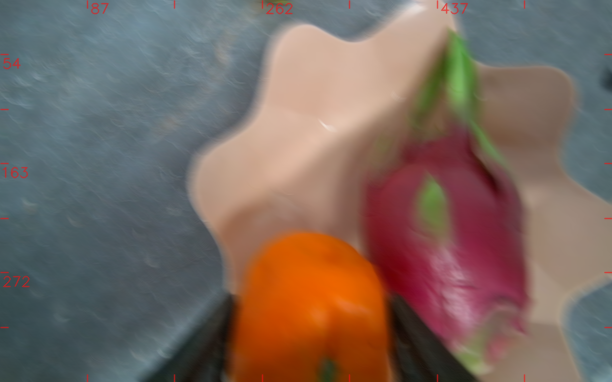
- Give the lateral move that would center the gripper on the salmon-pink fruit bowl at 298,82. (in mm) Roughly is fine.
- left 5 mm
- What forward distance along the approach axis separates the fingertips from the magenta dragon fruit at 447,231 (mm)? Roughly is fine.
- 20 mm
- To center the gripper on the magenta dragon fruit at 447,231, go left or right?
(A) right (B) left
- (A)
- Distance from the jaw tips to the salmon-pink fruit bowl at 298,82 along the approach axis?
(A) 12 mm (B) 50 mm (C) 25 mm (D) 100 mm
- (D)
